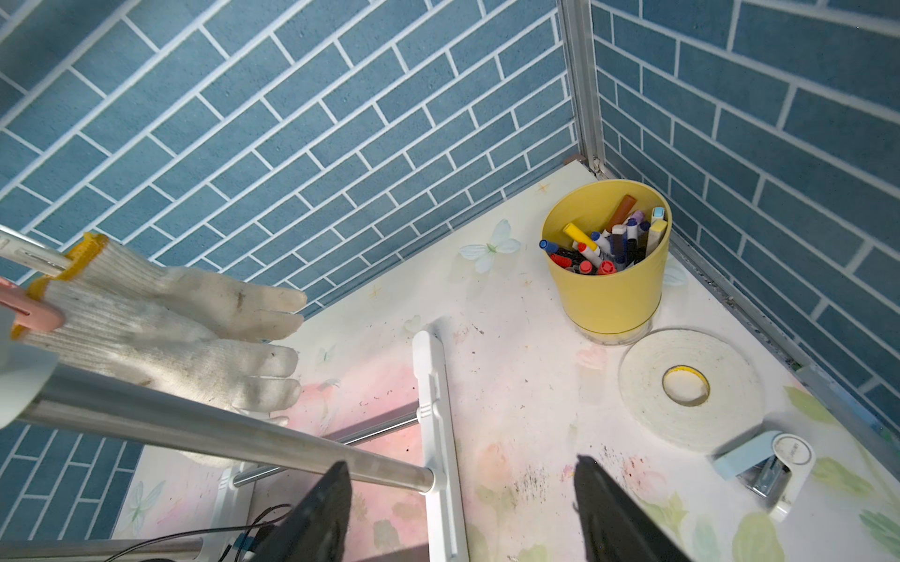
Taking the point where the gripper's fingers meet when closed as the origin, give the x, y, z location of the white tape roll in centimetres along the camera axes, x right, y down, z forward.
(24.6, 7.5, 22.3)
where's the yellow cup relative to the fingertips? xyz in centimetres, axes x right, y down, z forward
(15.8, -3.7, 22.5)
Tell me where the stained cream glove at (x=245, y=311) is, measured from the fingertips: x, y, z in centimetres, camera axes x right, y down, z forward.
(-15.9, -3.6, 14.3)
